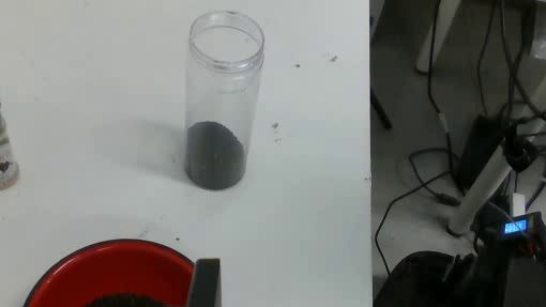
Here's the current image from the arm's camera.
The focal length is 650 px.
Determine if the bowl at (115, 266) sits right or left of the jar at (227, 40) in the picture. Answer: Left
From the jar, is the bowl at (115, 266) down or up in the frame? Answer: Down
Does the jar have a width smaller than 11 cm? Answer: Yes
